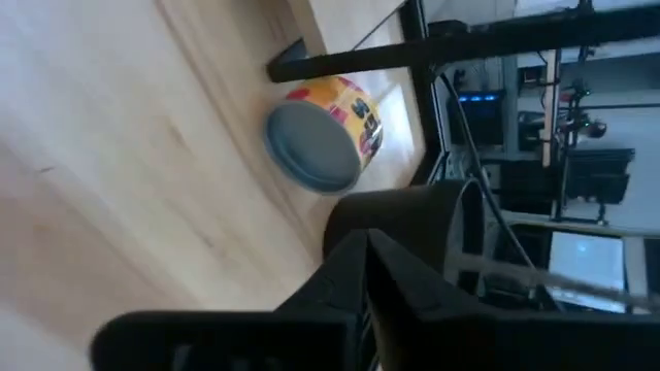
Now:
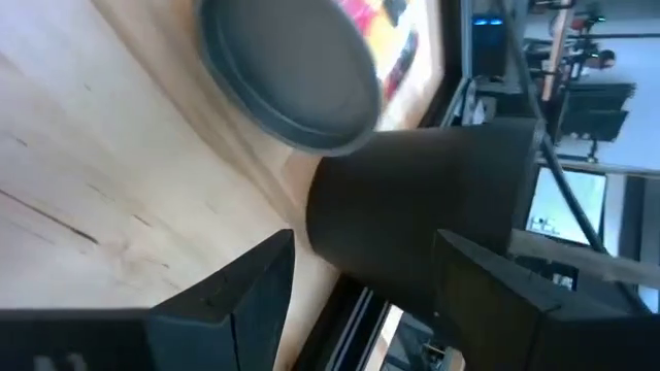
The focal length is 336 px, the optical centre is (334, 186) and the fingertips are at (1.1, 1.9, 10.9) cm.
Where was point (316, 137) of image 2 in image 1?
[327, 185]
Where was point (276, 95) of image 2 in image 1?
[306, 165]
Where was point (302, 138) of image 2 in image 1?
[320, 186]
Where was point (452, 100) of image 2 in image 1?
[433, 169]
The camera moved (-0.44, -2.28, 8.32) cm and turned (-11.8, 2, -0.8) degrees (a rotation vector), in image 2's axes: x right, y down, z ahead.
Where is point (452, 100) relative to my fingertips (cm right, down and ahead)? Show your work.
Same point in image 1: (433, 169)
Lens distortion: small
With the camera's turn undone = (433, 169) rotated by (11.8, -2, 0.8) degrees = (424, 100)
Disparity in x = 424 − 452 = -28 px
Pixels from centre = 424 − 334 = 90 px
Depth = (focal length × move right − pixels from centre × move ahead) ÷ disparity = (336 × (-0.44) − 90 × 8.32) ÷ (-28) = (-147.84 − 748.8) ÷ (-28) = -896.64 ÷ (-28) = 32.0 cm
Right of the camera = (x − centre x) × depth ÷ focal length = (452 − 334) × 32.0 ÷ 336 = 11.2 cm
Down from the camera = (y − centre y) × depth ÷ focal length = (100 − 186) × 32.0 ÷ 336 = -8.2 cm
From the fingertips = (right, down, depth) − fingertips = (11.2, -8.2, 32.0) − (1.1, 1.9, 10.9) = (10.1, -10.1, 21.1) cm
Between the fingers? no
